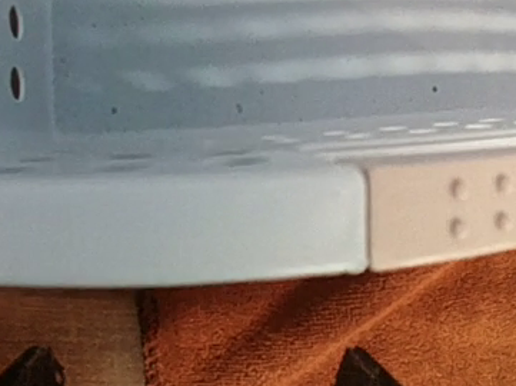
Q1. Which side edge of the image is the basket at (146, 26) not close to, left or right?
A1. right

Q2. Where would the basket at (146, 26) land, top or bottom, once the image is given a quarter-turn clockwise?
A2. top

